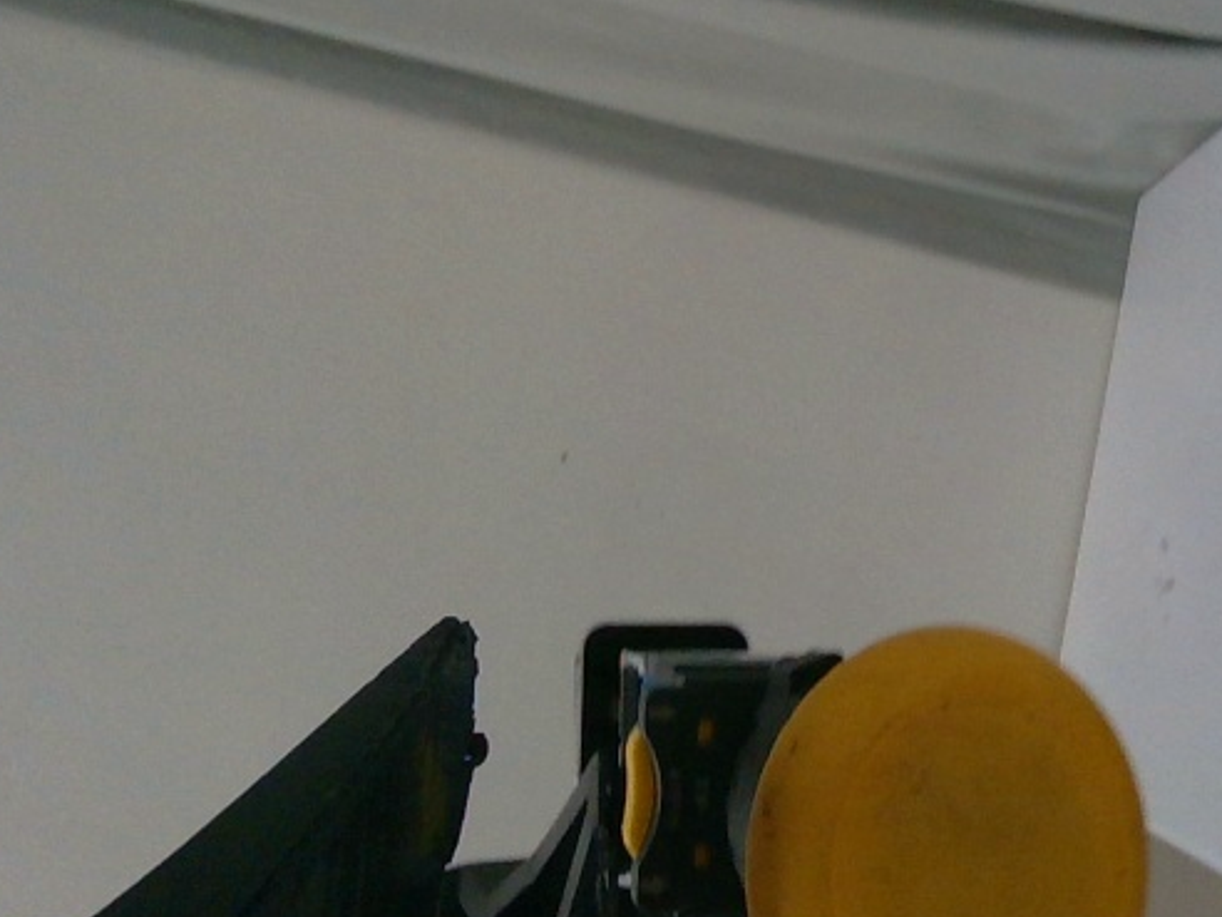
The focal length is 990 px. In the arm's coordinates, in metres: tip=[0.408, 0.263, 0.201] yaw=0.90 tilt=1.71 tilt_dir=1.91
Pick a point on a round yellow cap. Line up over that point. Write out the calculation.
Round yellow cap: pixel (947, 828)
Going straight down, the gripper lands: right of the image
Gap right in the image ≈ -0.011 m
Gap up in the image ≈ -0.020 m
Image right, in the arm's axes = (cos(yaw), sin(yaw)) = (cos(0.90), sin(0.90)) = (0.622, 0.783)
Image up, in the arm's axes = (-sin(yaw), cos(yaw)) = (-0.783, 0.622)
Move = gap right × image right + gap up × image up = -0.011 × (0.622, 0.783) + (-0.020) × (-0.783, 0.622) = (0.009, -0.021) m
New position = tip + move = (0.408, 0.263) + (0.009, -0.021) = (0.417, 0.242) m
Distance to move = √(0.009² + (-0.021)²) = 0.023 m
Lined up already (within 0.02 m)? 0.023 ≥ 0.02, so no
